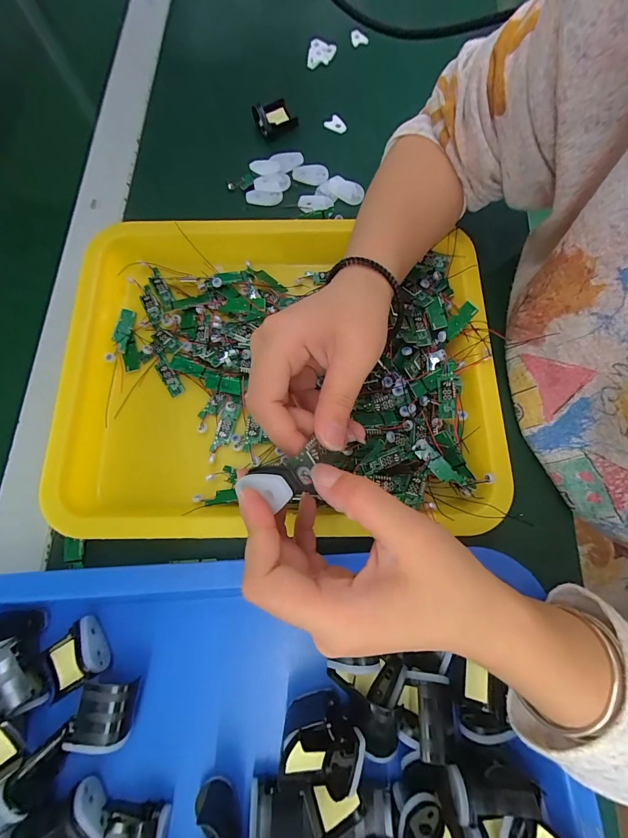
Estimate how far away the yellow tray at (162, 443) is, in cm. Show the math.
Edges: (41, 467), (512, 467)
True size: about 39.9 cm
Size in the image = 512 - 41 = 471 px
Focal length: about 350 px
Depth = focal length * true size / size in the image = 350 * 39.9 / 471 = 29.6 cm
